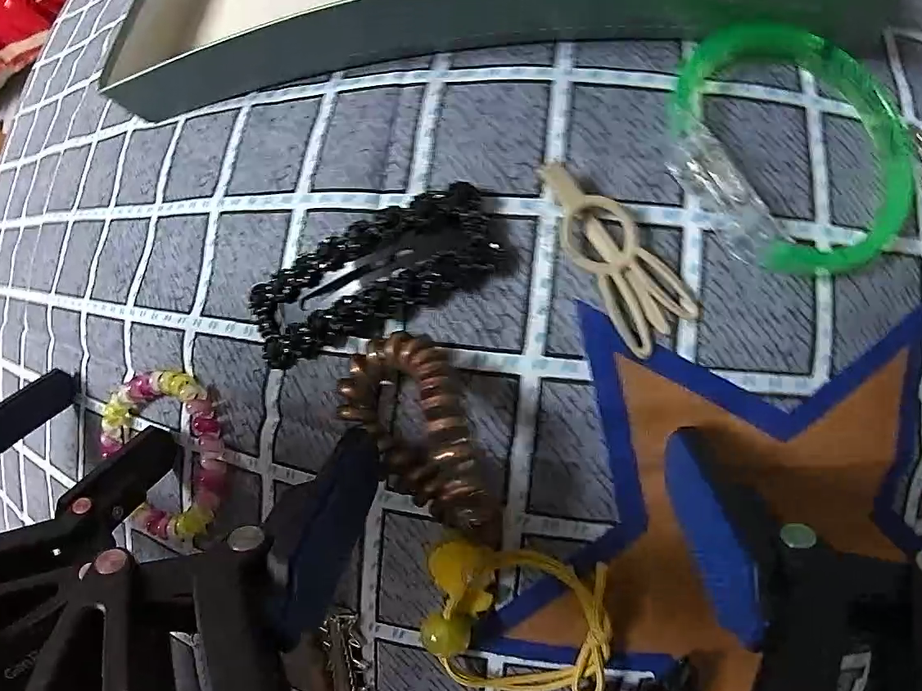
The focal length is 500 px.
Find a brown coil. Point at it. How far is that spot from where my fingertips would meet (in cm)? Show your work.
Where the fingertips would meet: pixel (524, 447), depth ≈ 12.9 cm
Brown coil: pixel (440, 471), depth ≈ 12.5 cm
Forward = object depth − fingertip depth = 12.5 − 12.9 = -0.4 cm
Right of the fingertips ≈ -2.2 cm
Down from the fingertips ≈ 0.6 cm
Straight-line distance = √(forward² + right² + down²) = √((-0.4)² + (-2.2)² + 0.6²) = 2.3 cm
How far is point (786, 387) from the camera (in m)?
0.119
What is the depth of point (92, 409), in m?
0.155
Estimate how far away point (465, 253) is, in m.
0.133
